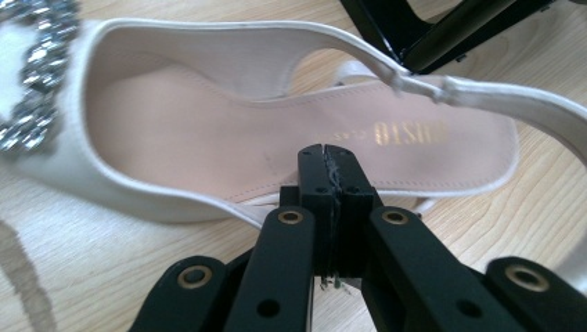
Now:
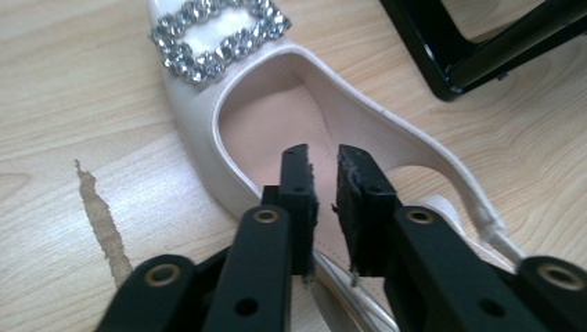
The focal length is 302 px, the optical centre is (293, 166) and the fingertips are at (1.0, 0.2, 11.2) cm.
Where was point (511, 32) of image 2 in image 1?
[461, 10]
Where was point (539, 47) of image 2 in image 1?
[495, 24]
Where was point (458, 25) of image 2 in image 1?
[413, 6]
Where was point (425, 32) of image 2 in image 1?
[376, 13]
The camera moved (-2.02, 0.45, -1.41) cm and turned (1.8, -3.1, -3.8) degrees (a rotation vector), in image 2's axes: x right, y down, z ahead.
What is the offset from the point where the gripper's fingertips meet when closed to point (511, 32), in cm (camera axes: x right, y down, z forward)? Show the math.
In image 1: (461, 10)
Lens distortion: small
Corrected for the turn = (461, 10) rotated by (-1.8, 3.1, 3.8) degrees = (490, 29)
Shift in x = 490 - 511 = -21 px
Pixels from centre = 490 - 293 = 197 px
Depth = (focal length * move right - pixels from centre * move ahead) / shift = (302 * (-2.02) - 197 * (-1.41)) / (-21) = (-610.04 - (-277.77)) / (-21) = -332.27 / (-21) = 15.8 cm
Right of the camera: about 11.6 cm
Down from the camera: about -7.1 cm
Offset = (right, down, depth) - fingertips = (11.6, -7.1, 15.8) - (1.0, 0.2, 11.2) = (10.6, -7.3, 4.6) cm
Would closing now pinch that exact spot? no
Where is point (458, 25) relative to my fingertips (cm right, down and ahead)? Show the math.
In image 1: (413, 6)
Lens distortion: small, but the point shifts too little to triangulate reliably
Depth: about 23.1 cm
Right of the camera: about 12.8 cm
Down from the camera: about -10.9 cm
Offset = (right, down, depth) - fingertips = (12.8, -10.9, 23.1) - (1.0, 0.2, 11.2) = (11.8, -11.1, 11.9) cm
Would closing now pinch that exact spot? no
